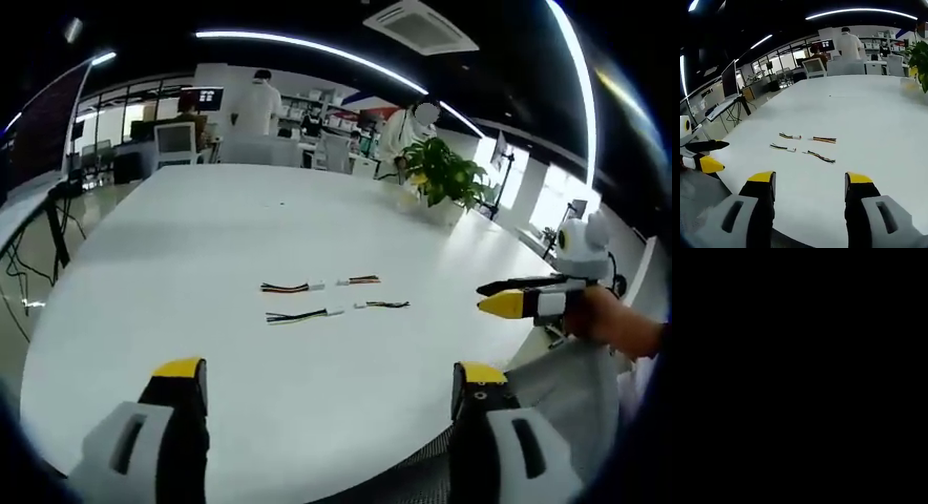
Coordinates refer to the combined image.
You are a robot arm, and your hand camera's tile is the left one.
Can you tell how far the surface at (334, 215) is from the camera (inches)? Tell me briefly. Roughly 23.5 inches.
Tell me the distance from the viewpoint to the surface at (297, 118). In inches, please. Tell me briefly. Depth: 192.0 inches.
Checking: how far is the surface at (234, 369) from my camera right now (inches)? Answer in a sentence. It's roughly 7.3 inches from the lens.
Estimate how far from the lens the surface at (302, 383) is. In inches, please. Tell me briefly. 7.6 inches.
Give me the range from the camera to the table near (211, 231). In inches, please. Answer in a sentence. Its depth is about 15.1 inches.
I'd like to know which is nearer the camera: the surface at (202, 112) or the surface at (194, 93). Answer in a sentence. The surface at (194, 93) is nearer.
